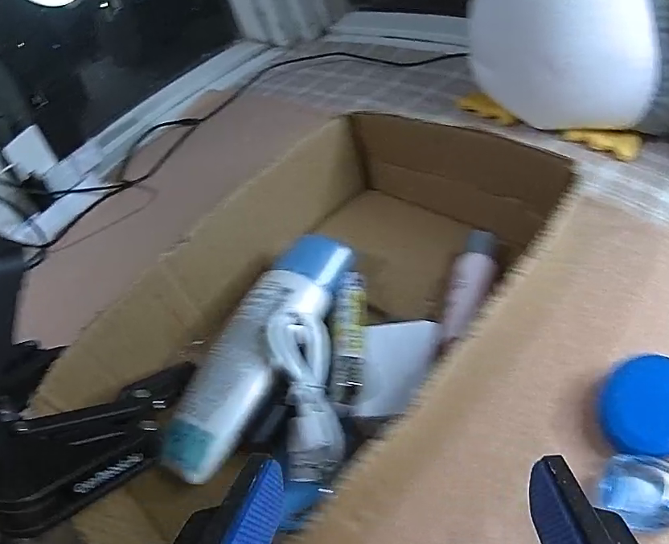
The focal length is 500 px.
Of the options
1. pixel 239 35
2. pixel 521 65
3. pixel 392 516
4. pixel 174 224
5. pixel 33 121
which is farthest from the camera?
pixel 239 35

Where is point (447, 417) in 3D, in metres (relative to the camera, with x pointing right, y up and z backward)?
(0.044, -0.056, -0.185)

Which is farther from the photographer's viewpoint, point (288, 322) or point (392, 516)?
point (288, 322)

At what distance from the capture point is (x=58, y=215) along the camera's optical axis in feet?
1.53

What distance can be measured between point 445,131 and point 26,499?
26.2 centimetres

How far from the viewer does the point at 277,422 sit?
0.21m

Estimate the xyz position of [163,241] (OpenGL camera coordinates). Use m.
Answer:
(-0.140, 0.027, -0.391)

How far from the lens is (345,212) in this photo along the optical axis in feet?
1.08

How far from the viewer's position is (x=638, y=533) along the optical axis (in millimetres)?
148

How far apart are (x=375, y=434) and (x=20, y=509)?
0.493ft

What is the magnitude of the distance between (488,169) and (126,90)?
516 millimetres

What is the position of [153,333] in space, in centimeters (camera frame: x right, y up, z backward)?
(-10.4, -3.2, -26.9)

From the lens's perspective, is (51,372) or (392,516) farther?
(51,372)

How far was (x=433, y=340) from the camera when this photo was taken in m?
0.21

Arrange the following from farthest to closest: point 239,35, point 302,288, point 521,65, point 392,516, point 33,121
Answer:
point 239,35
point 33,121
point 521,65
point 302,288
point 392,516

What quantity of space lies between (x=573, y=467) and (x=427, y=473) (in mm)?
63

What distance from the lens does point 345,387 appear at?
0.20m

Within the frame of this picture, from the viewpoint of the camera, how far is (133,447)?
0.18 meters

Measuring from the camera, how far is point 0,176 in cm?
44.2

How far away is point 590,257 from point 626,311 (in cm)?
4.1

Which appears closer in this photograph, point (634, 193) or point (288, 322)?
point (288, 322)

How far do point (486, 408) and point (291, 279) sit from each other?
0.12m

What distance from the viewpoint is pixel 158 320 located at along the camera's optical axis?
26.9 centimetres
